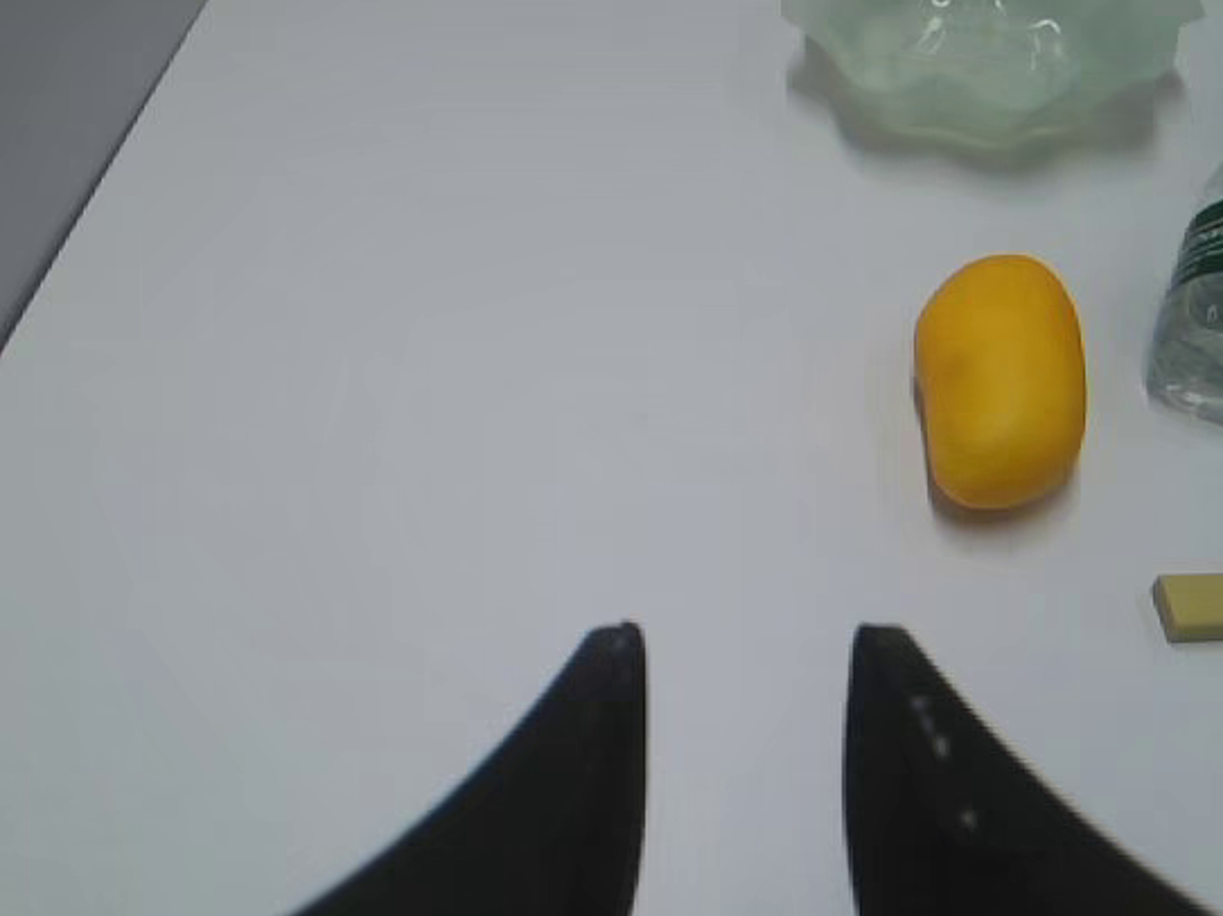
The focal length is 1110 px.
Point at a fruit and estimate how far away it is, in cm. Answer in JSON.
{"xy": [998, 335], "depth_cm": 41.2}
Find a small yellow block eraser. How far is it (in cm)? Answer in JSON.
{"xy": [1199, 605], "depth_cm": 38.6}
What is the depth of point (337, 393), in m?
0.46
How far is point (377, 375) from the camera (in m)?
0.47
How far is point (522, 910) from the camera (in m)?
0.07
